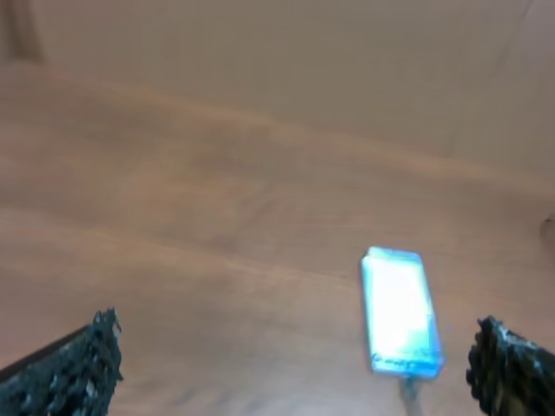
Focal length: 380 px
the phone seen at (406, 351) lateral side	Right.
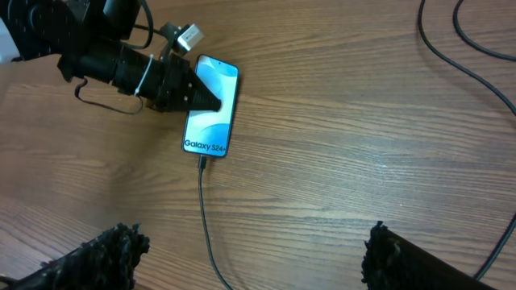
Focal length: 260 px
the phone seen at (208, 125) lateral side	Left.
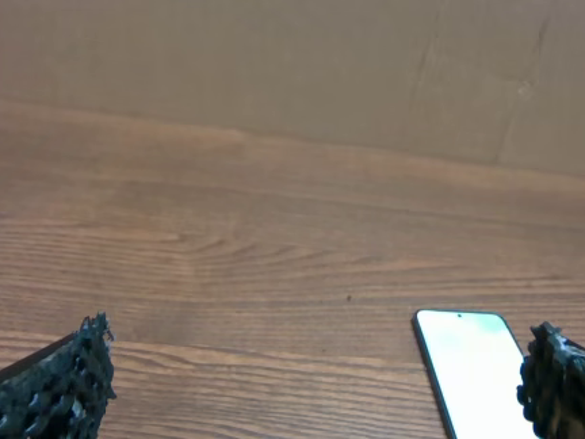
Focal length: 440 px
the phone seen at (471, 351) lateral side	Right.
